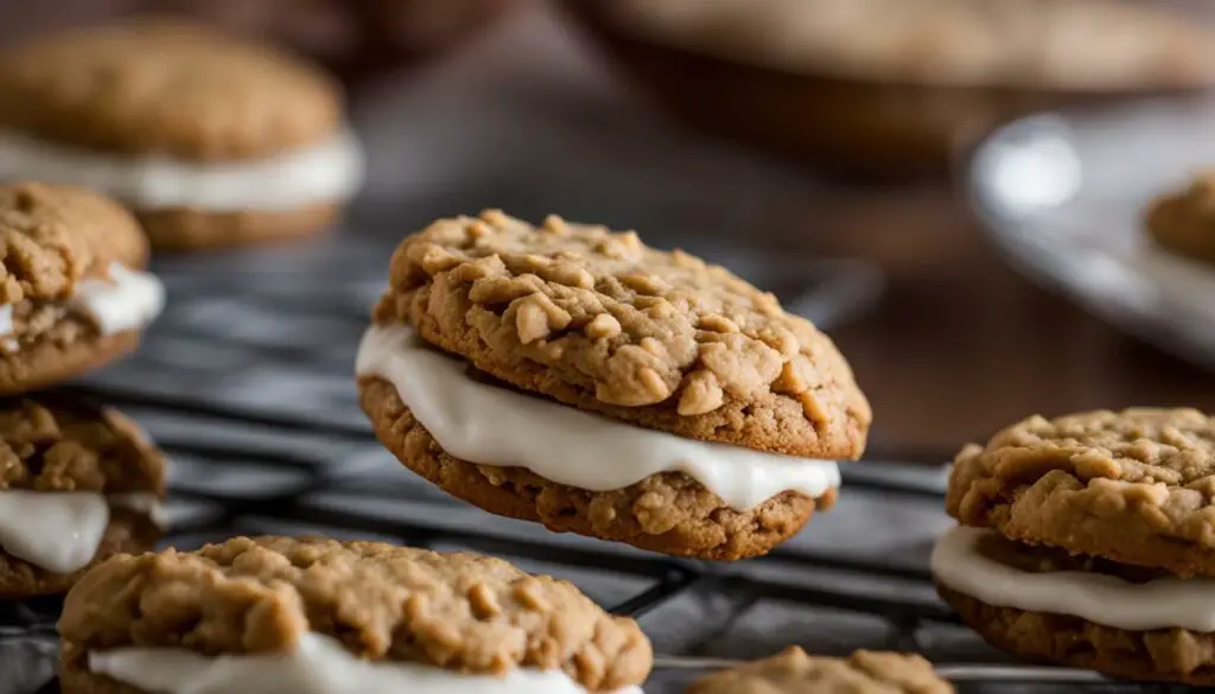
1. What is the distance between the camera and the cookie top half at pixel column 627, row 332?
1) 34.3 cm
2) 158.3 cm
3) 339.9 cm
4) 73.7 cm
1
2. Estimate depth: the spot at column 493, row 332.
1) 34.3 cm
2) 17.3 cm
1
3. What's the camera's distance to the oatmeal cream pie at pixel column 605, row 387?
1) 33.8 cm
2) 22.7 cm
1
4. Give the depth of the spot at column 590, row 288 relative to the camera.
1) 35.1 cm
2) 65.6 cm
3) 122.6 cm
4) 18.8 cm
1
5. What's the range from the camera to the cookie bottom half at pixel column 593, row 513?
1) 17.5 cm
2) 34.8 cm
2
